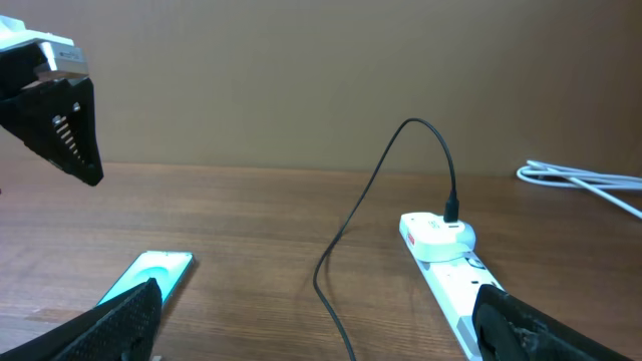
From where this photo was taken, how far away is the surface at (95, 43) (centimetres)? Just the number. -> 58.4
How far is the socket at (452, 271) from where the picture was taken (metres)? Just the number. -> 0.340
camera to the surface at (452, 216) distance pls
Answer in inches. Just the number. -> 14.4
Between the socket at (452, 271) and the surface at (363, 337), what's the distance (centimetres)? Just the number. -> 11.9
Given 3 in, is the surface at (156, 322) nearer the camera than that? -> No
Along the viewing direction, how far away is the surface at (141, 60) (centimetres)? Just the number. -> 59.0
